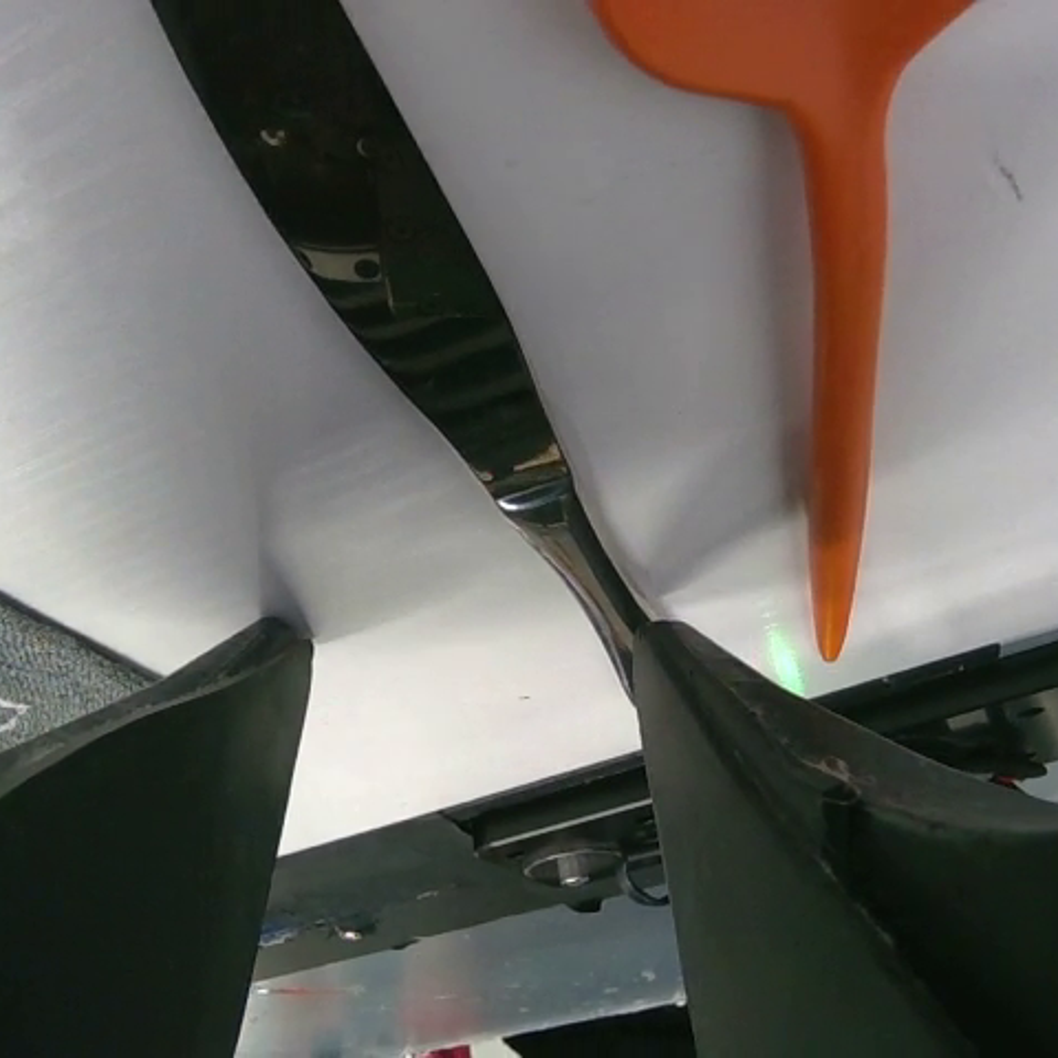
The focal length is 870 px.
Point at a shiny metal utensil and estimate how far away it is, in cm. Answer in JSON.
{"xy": [298, 104], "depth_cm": 7.5}
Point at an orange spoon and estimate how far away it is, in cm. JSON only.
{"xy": [823, 60], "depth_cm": 7.4}
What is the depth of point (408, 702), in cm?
17.8
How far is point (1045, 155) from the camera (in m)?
0.09
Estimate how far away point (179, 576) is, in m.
0.13
